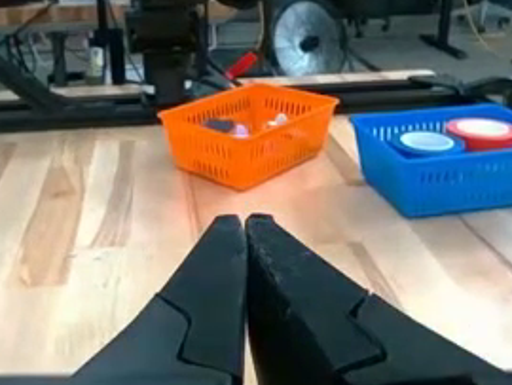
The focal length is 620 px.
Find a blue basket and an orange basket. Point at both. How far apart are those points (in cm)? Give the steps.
Blue basket: pixel (467, 183), depth ~ 48.9 cm
Orange basket: pixel (219, 156), depth ~ 55.9 cm
Difference across the image ~ 19.5 cm
Depth difference = 55.9 - 48.9 = 7.0 cm
Distance = sqrt(difference across the image**2 + depth difference**2) = sqrt(19.5**2 + 7.0**2) = 20.7 cm
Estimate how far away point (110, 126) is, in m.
0.740
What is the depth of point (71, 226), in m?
0.510
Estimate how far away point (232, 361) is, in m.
0.062
